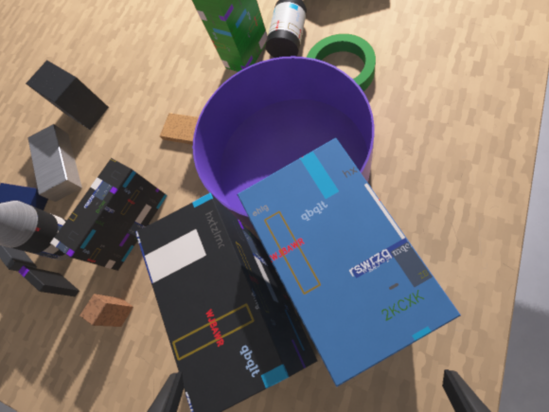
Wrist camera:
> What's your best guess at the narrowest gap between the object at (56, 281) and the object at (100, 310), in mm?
around 65 mm
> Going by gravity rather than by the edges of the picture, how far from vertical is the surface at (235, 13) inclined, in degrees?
around 0°
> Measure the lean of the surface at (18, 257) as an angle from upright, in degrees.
around 1°
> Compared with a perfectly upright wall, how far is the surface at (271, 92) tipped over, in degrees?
around 2°
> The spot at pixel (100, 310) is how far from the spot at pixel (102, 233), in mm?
around 93 mm
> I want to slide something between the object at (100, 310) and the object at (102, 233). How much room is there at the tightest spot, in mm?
around 40 mm
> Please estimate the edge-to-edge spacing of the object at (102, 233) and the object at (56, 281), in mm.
around 50 mm
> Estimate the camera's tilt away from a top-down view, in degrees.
around 22°
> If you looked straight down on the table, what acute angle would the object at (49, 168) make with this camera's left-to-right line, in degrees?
around 65°
